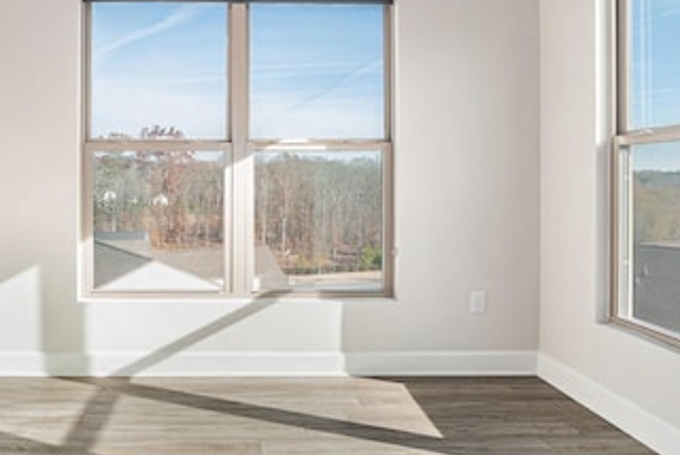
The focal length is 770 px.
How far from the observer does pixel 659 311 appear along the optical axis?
11.8ft

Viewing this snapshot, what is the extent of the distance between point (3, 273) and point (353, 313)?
6.55 feet

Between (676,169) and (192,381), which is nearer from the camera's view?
(676,169)

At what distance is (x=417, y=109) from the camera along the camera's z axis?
14.5 feet

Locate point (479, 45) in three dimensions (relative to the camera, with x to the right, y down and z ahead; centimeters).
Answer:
(77, -104, 444)

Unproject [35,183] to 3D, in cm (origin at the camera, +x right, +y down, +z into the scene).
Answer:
(-172, -24, 412)

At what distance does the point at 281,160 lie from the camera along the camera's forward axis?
4.47 meters

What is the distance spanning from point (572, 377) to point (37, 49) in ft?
11.0

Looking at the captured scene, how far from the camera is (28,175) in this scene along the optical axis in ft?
13.5

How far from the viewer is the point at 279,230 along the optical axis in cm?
449

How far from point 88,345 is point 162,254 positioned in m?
0.66

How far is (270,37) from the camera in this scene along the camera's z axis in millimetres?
4393

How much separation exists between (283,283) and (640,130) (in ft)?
6.65

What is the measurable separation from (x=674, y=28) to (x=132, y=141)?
2768 mm

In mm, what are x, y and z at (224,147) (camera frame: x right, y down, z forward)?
(-680, -465, 4390)

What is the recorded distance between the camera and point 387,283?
15.0ft

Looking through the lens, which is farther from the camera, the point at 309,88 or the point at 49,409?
the point at 309,88

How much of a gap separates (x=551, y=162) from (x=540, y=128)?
9.1 inches

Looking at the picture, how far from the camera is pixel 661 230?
3561mm

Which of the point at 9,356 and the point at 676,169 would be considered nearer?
the point at 676,169

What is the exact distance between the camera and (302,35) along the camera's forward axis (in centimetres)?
442
